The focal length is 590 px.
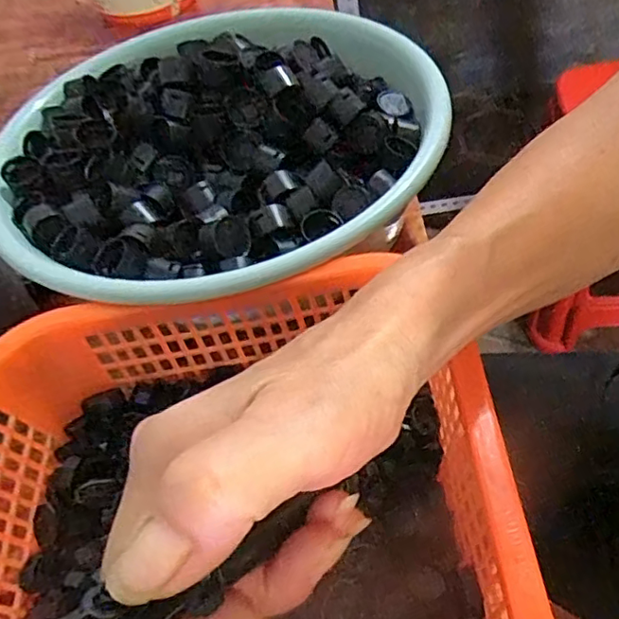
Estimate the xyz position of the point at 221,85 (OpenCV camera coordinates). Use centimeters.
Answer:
(-5.1, -14.5, 42.3)

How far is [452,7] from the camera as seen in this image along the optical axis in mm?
1543

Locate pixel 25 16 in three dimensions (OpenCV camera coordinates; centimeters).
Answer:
(-32.9, -34.8, 83.5)

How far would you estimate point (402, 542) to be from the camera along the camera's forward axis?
0.261 m

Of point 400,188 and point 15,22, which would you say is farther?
point 15,22

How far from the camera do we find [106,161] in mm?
419

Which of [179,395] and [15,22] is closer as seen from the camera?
[179,395]

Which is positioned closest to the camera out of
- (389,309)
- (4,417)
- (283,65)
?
(389,309)

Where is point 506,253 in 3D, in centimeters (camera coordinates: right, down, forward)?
(7.9, -2.2, 22.6)

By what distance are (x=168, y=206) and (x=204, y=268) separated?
0.058 meters

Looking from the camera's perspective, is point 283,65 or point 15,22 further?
point 15,22

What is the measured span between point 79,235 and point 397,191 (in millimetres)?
186

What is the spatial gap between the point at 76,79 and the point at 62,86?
1.1cm

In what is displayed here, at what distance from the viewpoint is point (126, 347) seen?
35.0 centimetres

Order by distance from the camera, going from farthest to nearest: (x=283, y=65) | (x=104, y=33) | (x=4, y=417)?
1. (x=104, y=33)
2. (x=283, y=65)
3. (x=4, y=417)

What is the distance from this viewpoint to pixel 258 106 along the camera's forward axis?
412mm

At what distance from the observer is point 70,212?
0.391 m

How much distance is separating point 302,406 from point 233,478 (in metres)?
0.026

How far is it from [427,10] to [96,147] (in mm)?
1358

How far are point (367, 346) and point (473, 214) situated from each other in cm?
9.3

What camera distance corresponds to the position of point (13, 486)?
316mm

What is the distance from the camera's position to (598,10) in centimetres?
154.0

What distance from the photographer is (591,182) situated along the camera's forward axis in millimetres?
245
